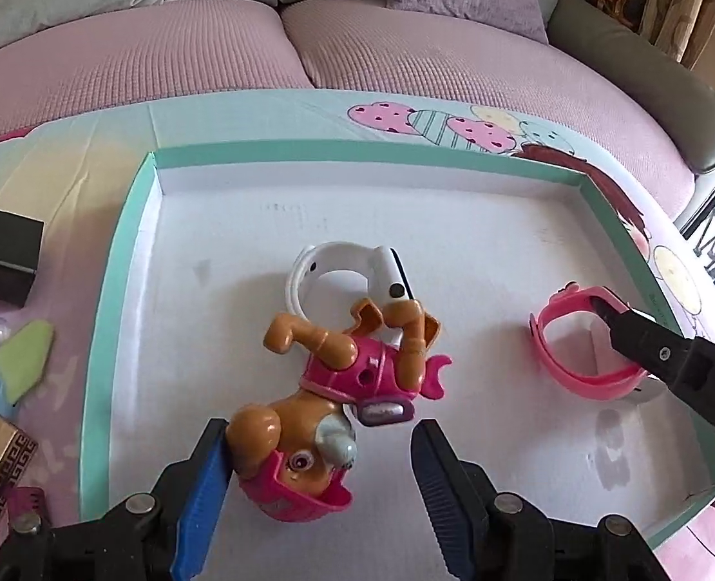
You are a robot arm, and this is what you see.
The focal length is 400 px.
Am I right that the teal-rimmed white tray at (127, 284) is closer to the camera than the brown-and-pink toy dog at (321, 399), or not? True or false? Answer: False.
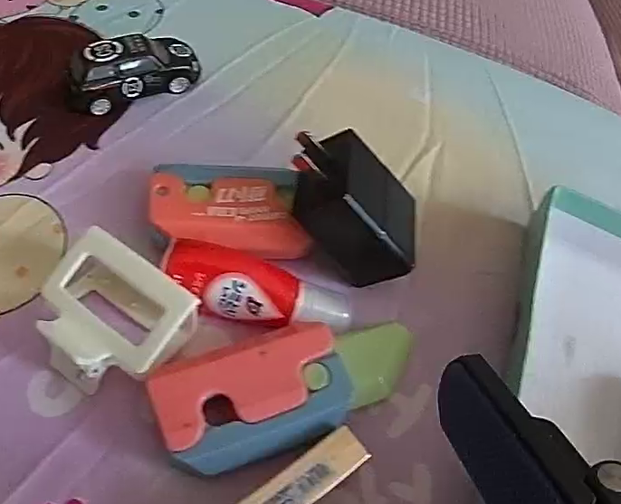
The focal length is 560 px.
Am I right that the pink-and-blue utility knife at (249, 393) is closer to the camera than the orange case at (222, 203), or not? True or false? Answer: True.
